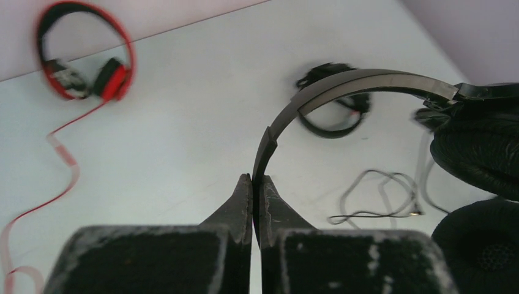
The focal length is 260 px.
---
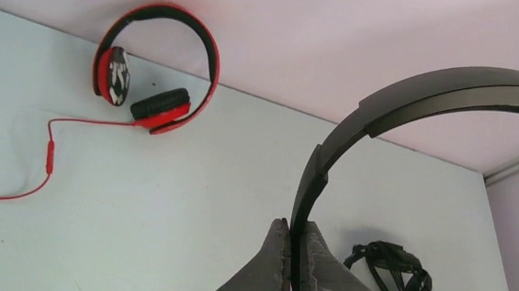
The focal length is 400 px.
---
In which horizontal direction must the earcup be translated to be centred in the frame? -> right
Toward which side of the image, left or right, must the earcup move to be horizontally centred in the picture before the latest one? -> right
